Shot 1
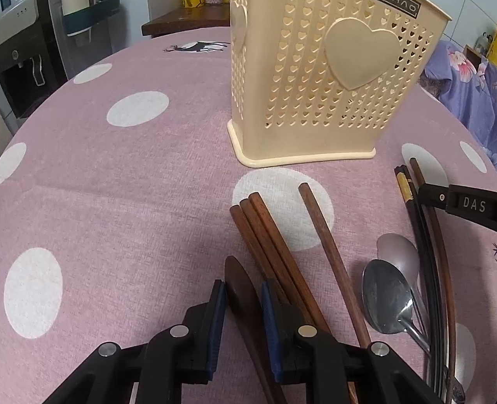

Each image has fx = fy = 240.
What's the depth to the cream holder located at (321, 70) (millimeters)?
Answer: Somewhere near 121 millimetres.
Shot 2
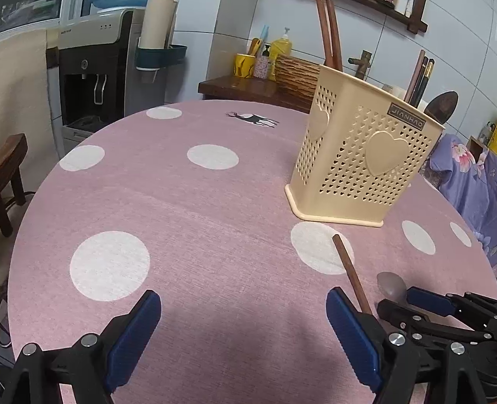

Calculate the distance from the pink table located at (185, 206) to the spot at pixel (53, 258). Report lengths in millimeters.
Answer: Straight line: 139 millimetres.
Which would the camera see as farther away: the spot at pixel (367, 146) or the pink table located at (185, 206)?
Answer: The pink table located at (185, 206) lies farther out.
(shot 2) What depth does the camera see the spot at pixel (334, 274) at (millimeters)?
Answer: Its depth is about 204 millimetres.
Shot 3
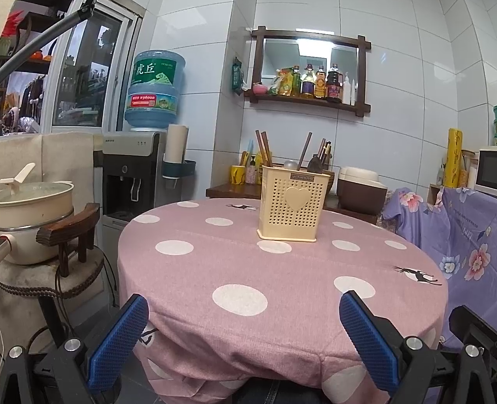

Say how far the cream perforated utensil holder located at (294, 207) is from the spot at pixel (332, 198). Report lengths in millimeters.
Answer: Looks like 788 millimetres.
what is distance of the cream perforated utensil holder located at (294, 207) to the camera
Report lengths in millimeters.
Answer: 511 millimetres from the camera.
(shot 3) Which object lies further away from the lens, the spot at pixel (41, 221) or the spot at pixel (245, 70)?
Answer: The spot at pixel (245, 70), I'd say.
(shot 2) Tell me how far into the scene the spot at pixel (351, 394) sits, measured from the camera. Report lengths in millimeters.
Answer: Approximately 116 millimetres.
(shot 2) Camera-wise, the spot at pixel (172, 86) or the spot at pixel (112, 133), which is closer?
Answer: Should be the spot at pixel (112, 133).
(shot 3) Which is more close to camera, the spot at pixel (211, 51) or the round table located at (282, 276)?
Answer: Going with the round table located at (282, 276).
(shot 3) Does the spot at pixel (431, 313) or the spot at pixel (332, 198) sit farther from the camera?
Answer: That's the spot at pixel (332, 198).
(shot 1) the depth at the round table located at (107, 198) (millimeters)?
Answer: Maybe 156 millimetres.
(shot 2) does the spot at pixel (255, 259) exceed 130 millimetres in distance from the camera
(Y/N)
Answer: Y
